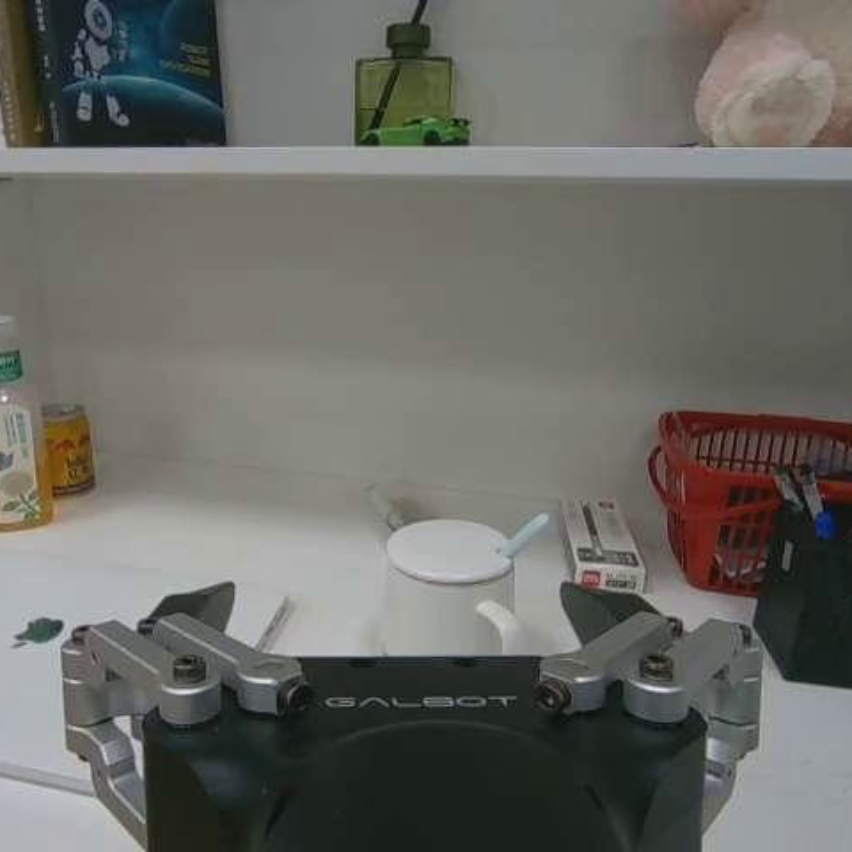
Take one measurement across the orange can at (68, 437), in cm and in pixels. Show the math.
Real size: about 9.5 cm
Edge pixels: (65, 405), (74, 494)
Apparent size = sqrt((74 - 65)^2 + (494 - 405)^2) = 89 px
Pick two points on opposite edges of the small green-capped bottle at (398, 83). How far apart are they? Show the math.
Real size: about 9.0 cm
Edge pixels: (355, 83), (453, 83)
Apparent size = 453 - 355 = 98 px
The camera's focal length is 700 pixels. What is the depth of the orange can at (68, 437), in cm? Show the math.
Depth = focal length * real size / apparent size = 700 * 9.5 / 89 = 74.7 cm
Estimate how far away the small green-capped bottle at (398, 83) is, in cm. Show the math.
Depth = focal length * real size / apparent size = 700 * 9.0 / 98 = 64.3 cm
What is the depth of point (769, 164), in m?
0.42
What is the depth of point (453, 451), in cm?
76.9
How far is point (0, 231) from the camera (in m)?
0.76
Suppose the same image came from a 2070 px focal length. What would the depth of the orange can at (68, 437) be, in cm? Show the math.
Depth = focal length * real size / apparent size = 2070 * 9.5 / 89 = 221.0 cm
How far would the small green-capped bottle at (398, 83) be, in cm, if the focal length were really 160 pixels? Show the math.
Depth = focal length * real size / apparent size = 160 * 9.0 / 98 = 14.7 cm
